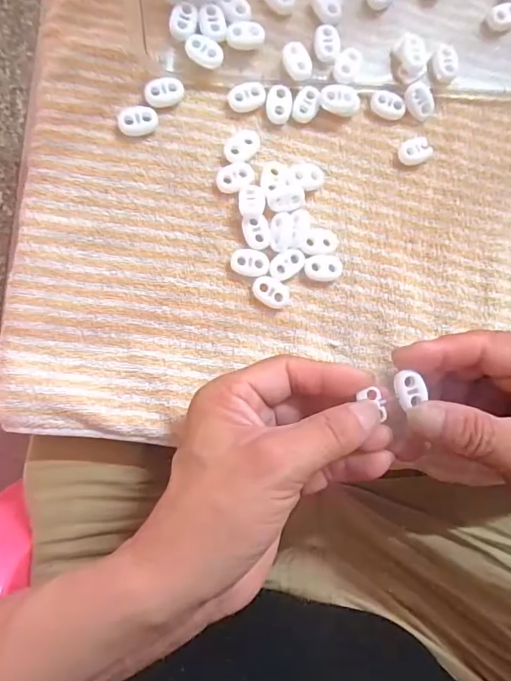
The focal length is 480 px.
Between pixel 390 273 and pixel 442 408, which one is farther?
pixel 390 273

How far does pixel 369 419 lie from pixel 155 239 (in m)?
0.155

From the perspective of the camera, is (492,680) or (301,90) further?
(492,680)

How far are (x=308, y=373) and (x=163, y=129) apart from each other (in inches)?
6.55

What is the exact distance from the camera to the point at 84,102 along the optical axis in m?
0.271

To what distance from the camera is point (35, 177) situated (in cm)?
26.8

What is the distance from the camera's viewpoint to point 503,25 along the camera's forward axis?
301 millimetres

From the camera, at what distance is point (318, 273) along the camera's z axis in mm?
283

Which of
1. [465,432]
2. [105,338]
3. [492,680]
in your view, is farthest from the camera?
[492,680]

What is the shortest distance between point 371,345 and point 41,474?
0.213m

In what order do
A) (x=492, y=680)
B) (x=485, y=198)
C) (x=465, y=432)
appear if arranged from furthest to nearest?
(x=492, y=680) > (x=485, y=198) > (x=465, y=432)

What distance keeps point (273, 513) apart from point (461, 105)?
0.276m

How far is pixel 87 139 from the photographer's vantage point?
27.1cm

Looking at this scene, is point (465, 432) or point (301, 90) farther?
point (301, 90)

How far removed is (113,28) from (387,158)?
17.7cm

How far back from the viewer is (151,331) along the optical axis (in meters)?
0.271

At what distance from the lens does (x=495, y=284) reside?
300mm

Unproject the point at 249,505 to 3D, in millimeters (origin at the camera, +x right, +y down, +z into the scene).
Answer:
(-2, 65, 188)

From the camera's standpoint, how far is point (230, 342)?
277 mm

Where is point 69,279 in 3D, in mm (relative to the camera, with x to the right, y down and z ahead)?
(-104, -34, 267)

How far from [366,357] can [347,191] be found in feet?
0.335

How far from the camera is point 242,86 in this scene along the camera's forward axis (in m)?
0.280

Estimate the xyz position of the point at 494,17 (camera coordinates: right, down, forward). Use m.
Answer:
(0.150, -0.204, 0.300)
